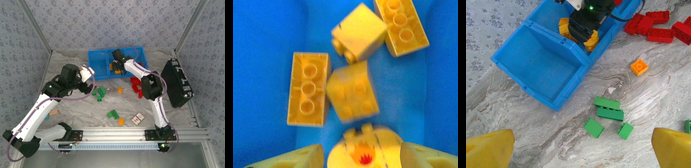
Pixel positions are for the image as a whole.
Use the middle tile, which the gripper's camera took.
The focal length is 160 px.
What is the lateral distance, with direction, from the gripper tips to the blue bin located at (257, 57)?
6.7 cm left
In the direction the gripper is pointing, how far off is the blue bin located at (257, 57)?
3.0 cm
